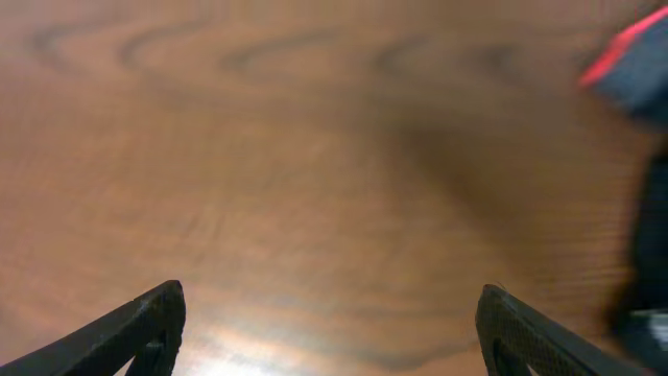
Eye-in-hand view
Depth reading at the spot at x=407, y=131? Report lengths in inches.
Answer: 11.1in
In terms of distance to the camera, which is greater: the spot at x=55, y=331 or the spot at x=139, y=60?
Answer: the spot at x=139, y=60
What's the camera depth reading for the waistband at x=631, y=63? Report lengths in inches.
Answer: 9.8in
does the spot at x=402, y=154 sit further than 19in away from the lens
Answer: no
I'm trying to figure out if the spot at x=41, y=125 or the spot at x=622, y=339 is closer to the camera. Which?
Answer: the spot at x=622, y=339
How far does the spot at x=355, y=121 lie from the point of view of this shot? Report lengths in inches.
Answer: 11.3in
